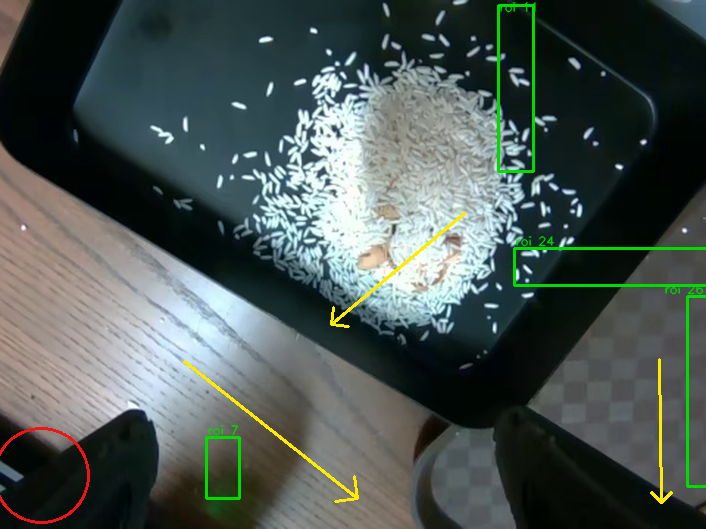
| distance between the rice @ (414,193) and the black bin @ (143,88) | 14.2 cm |
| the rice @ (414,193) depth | 23.7 cm |
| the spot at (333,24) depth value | 22.2 cm |
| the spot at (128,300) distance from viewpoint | 25.2 cm |
